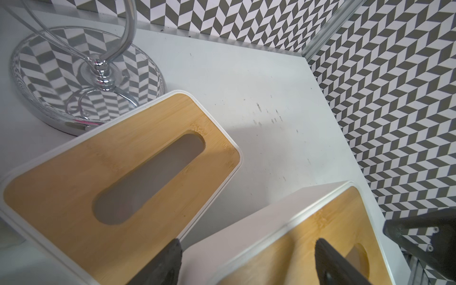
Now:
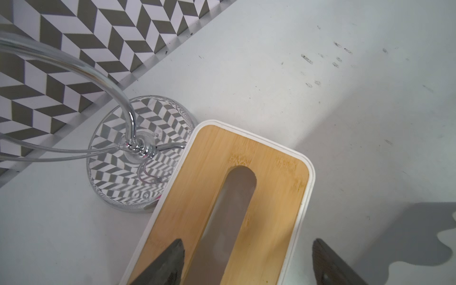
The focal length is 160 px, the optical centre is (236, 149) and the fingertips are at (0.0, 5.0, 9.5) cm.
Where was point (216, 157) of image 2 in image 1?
[182, 117]
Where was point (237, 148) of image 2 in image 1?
[200, 121]
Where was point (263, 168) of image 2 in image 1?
[212, 143]
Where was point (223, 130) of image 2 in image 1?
[195, 105]
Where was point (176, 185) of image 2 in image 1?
[138, 116]
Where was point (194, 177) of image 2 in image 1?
[157, 120]
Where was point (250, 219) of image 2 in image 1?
[190, 169]
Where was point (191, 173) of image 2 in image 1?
[157, 115]
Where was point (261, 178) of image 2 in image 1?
[209, 148]
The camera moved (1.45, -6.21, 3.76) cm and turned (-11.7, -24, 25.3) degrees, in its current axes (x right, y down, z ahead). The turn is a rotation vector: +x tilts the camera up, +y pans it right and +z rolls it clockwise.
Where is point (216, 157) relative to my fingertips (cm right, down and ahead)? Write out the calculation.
Same point in image 1: (182, 117)
Lens distortion: small
Corrected for the turn = (182, 117) rotated by (11.7, 24, -25.3) degrees = (233, 97)
Disparity in y = 97 - 157 = -60 px
Pixels from centre = 97 - 149 = -52 px
Depth = (focal length * move down - pixels from centre * move ahead) / disparity = (160 * (-6.21) - (-52) * 3.76) / (-60) = (-993.6 - (-195.52)) / (-60) = -798.08 / (-60) = 13.3 cm
Right of the camera = (x - centre x) * depth / focal length = (216 - 236) * 13.3 / 160 = -1.7 cm
Down from the camera = (y - centre y) * depth / focal length = (157 - 149) * 13.3 / 160 = 0.7 cm
Offset = (right, down, depth) - fingertips = (-1.7, 0.7, 13.3) - (0.0, 5.0, 9.5) = (-1.7, -4.3, 3.8) cm
Would the fingertips close on that exact spot? no
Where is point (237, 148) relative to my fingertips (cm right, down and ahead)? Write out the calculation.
Same point in image 1: (200, 121)
Lens distortion: small
Corrected for the turn = (200, 121) rotated by (11.7, 24, -25.3) degrees = (250, 91)
Disparity in y = 91 - 148 = -57 px
Pixels from centre = 91 - 149 = -58 px
Depth = (focal length * move down - pixels from centre * move ahead) / disparity = (160 * (-6.21) - (-58) * 3.76) / (-57) = (-993.6 - (-218.08)) / (-57) = -775.52 / (-57) = 13.6 cm
Right of the camera = (x - centre x) * depth / focal length = (237 - 236) * 13.6 / 160 = 0.1 cm
Down from the camera = (y - centre y) * depth / focal length = (148 - 149) * 13.6 / 160 = -0.1 cm
Offset = (right, down, depth) - fingertips = (0.1, -0.1, 13.6) - (0.0, 5.0, 9.5) = (0.1, -5.1, 4.1) cm
Would the fingertips close on that exact spot? no
